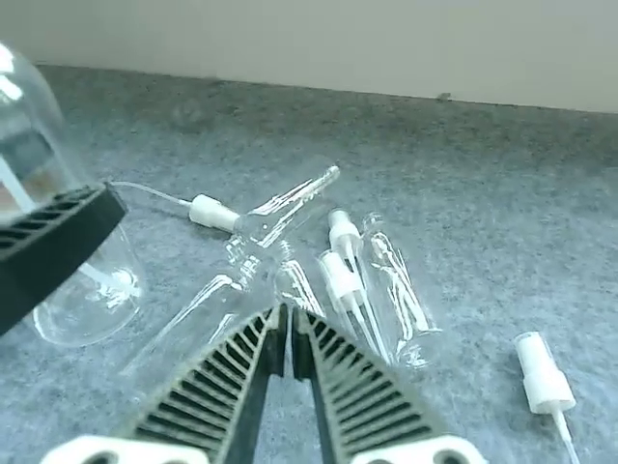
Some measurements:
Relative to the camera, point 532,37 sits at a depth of 15.8 inches.
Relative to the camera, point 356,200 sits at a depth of 14.4 inches.
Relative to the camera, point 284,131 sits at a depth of 17.1 inches.
